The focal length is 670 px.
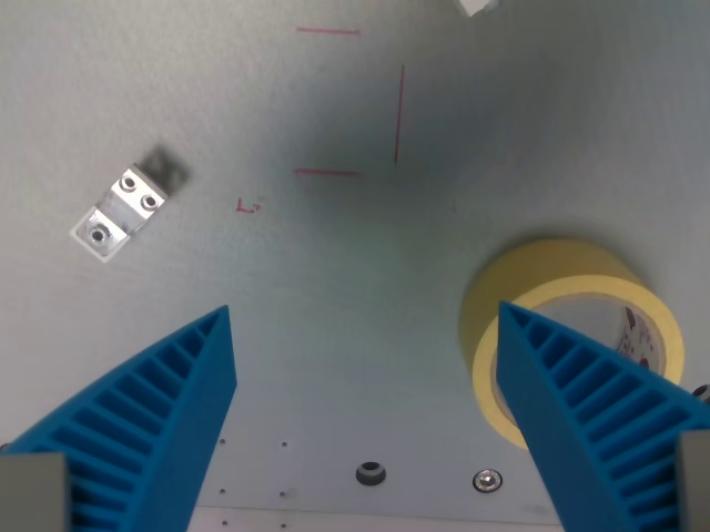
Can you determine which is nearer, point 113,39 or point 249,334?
point 113,39

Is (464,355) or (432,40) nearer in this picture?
(432,40)

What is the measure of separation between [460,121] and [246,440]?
0.213 m

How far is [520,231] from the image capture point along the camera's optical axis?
34.0 centimetres

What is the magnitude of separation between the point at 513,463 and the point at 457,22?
0.244 m

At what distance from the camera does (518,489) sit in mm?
401

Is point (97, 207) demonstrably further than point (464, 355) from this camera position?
No

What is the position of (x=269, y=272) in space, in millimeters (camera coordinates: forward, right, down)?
(348, -45, -5)

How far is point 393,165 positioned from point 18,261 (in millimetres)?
197

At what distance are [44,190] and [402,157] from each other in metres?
0.175

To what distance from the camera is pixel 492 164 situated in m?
0.327

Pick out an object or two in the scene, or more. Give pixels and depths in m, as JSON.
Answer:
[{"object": "bracket", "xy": [120, 211], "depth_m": 0.309}]

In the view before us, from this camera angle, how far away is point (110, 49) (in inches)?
12.05

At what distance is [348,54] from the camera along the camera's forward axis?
307 millimetres

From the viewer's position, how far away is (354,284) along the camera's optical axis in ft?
1.152

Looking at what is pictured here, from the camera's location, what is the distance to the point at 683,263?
346 mm

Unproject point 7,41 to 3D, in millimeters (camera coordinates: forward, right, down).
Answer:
(304, -157, -108)

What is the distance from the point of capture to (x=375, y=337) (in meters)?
0.363
